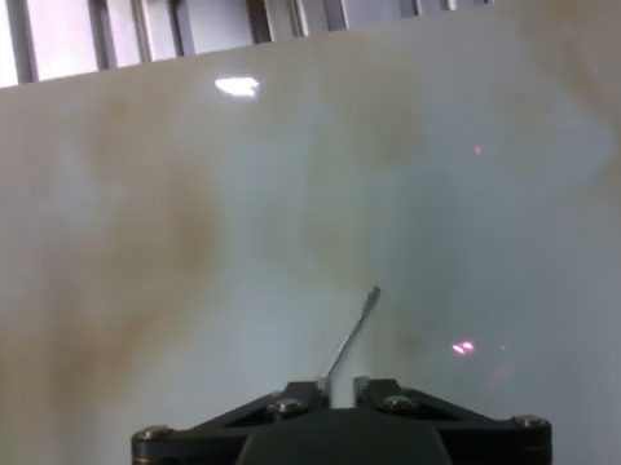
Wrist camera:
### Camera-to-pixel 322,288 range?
approximately 11.7 inches

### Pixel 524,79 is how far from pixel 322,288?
approximately 6.0 inches

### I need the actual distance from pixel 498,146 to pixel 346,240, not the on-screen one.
approximately 3.7 inches

